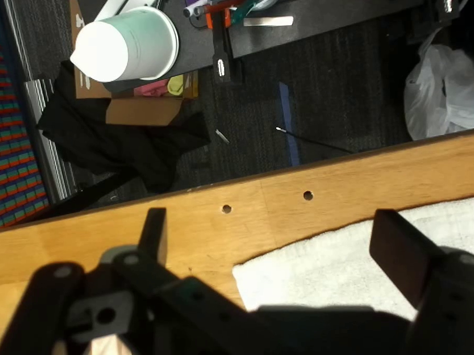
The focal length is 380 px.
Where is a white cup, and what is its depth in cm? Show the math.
Location: (126, 50)
Edge pixels: (122, 13), (126, 79)
Size in pixels = sqrt((126 - 122)^2 + (79 - 13)^2) = 66 px
Actual size ≈ 7.1 cm
Distance = focal length * actual size / size in pixels = 380 * 7.1 / 66 = 40.9 cm
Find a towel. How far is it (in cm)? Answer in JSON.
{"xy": [319, 273], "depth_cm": 37.8}
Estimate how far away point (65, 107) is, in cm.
117.9
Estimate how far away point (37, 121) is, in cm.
133.2
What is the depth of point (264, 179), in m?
0.370
